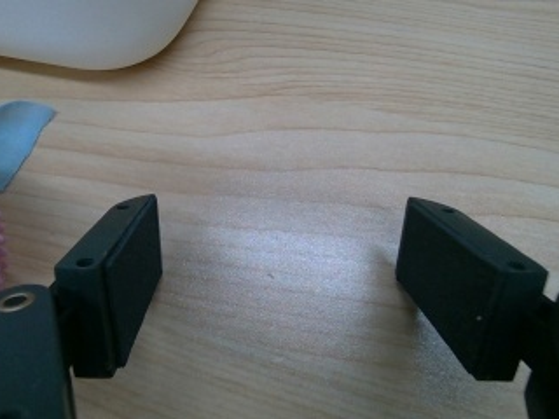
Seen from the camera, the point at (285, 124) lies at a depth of 5.1 inches.
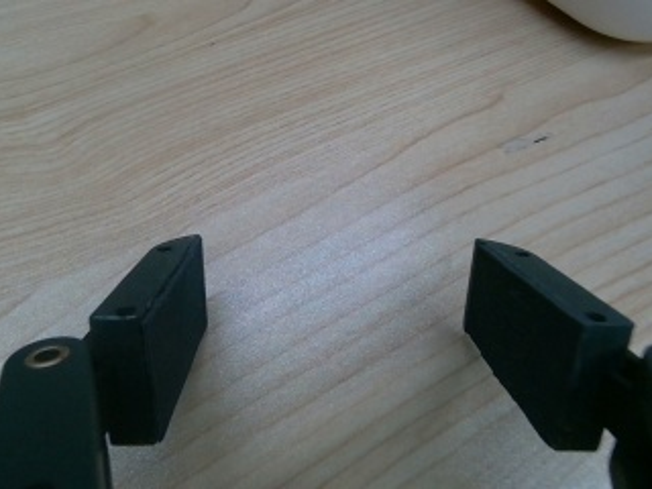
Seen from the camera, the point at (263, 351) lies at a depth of 4.1 inches.
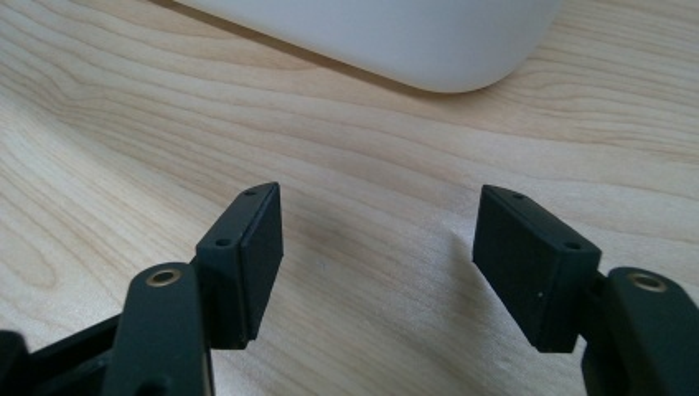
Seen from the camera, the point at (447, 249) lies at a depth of 4.4 inches.
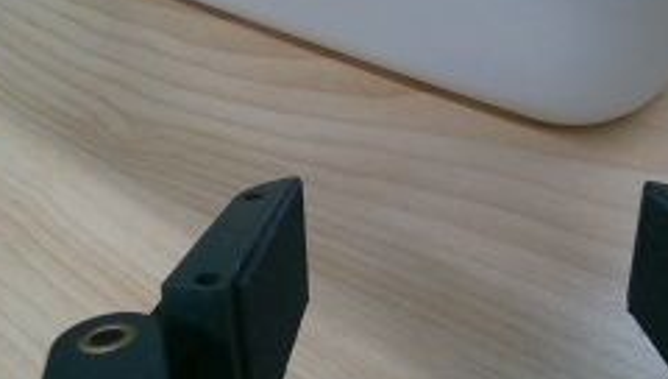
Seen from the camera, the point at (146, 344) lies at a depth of 2.7 inches.
